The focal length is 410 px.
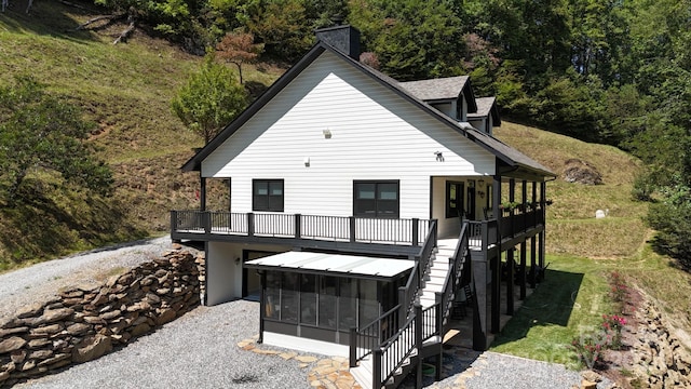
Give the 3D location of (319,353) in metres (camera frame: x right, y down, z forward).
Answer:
(-0.83, 5.02, 13.01)

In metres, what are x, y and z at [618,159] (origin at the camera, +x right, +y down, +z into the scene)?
(29.44, -3.79, 44.59)

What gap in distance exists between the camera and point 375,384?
370 inches

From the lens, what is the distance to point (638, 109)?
5556 cm

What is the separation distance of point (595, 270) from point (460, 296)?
10174mm

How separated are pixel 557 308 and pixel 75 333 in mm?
17841

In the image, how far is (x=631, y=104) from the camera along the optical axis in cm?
5603

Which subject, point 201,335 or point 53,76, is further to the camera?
point 53,76

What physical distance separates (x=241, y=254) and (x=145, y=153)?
1490 cm

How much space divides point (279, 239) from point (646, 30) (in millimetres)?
76678

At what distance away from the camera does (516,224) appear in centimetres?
1659

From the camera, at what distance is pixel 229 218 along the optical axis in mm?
17797

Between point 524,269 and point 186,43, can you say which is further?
point 186,43

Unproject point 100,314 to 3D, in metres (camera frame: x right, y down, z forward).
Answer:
(-7.93, 3.90, 13.39)

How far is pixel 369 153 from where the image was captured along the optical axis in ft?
52.1

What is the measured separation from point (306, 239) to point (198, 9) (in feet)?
171

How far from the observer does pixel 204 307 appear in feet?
57.2

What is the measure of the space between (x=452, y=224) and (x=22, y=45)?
38024 mm

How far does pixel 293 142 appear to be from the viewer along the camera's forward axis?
17.3 metres

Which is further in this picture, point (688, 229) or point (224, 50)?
point (224, 50)

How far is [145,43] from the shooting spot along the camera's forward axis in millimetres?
47250

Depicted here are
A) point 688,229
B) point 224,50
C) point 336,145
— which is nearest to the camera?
point 336,145

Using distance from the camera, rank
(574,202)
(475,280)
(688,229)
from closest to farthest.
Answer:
(475,280) → (688,229) → (574,202)
